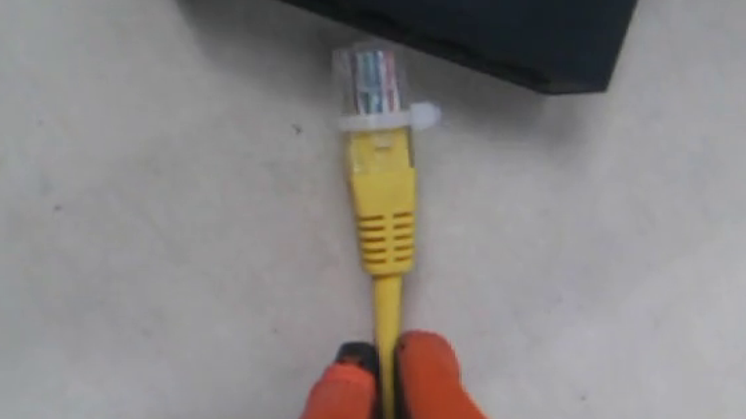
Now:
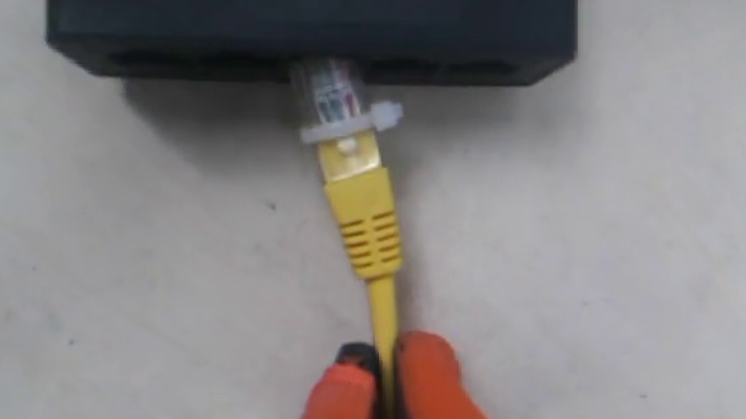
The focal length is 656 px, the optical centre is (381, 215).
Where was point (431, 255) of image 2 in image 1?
[426, 234]
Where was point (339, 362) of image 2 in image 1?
on the gripper
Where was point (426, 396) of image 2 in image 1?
on the gripper
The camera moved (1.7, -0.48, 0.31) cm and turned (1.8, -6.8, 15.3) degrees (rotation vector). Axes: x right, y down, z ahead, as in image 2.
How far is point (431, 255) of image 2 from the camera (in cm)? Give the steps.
In image 1: (426, 234)
Lens distortion: small
Without the rotation = (426, 234) rotated by (-1.8, 6.8, -15.3) degrees = (511, 232)
Disparity in x = 511 − 431 = 80 px
Pixels from centre = 511 − 381 = 130 px
Depth = (focal length × move right − pixels from centre × move ahead) ÷ disparity = (656 × 1.7 − 130 × 0.31) ÷ 80 = (1115.2 − 40.3) ÷ 80 = 1074.9 ÷ 80 = 13.4 cm
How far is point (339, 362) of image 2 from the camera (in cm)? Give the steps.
In image 1: it moves with the camera, so can't triangulate
Depth ≈ 10.7 cm
